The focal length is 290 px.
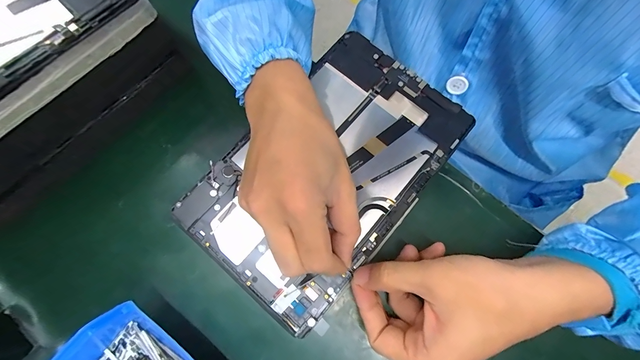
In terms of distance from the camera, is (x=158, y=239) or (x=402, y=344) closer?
(x=402, y=344)

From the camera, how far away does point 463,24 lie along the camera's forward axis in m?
0.25

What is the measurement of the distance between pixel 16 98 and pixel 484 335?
1.117 ft

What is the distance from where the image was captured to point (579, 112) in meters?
0.23

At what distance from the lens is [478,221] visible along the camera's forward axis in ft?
0.88

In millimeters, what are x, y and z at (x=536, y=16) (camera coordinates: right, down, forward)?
(152, -114, 202)

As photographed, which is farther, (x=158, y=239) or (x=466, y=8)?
(x=158, y=239)

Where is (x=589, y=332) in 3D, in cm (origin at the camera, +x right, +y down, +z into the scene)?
(17.6, 10.0, 18.8)

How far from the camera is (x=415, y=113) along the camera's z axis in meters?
0.27

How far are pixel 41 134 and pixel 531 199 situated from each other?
55.3 cm

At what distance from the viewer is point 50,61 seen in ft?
0.65

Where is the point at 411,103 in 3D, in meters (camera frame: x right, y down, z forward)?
(0.085, -0.071, 0.267)

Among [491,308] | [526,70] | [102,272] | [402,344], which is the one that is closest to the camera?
[491,308]

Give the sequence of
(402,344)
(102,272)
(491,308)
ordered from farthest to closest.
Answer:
(102,272)
(402,344)
(491,308)

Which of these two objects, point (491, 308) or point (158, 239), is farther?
point (158, 239)

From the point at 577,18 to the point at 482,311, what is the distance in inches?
7.83

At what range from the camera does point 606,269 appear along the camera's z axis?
0.611ft

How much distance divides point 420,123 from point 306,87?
118 millimetres

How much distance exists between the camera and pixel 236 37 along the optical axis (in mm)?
214

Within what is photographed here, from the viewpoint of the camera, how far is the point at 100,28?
205 millimetres

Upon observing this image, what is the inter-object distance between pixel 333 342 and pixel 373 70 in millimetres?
247

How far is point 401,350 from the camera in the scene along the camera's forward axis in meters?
0.19

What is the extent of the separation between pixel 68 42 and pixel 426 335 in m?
0.31
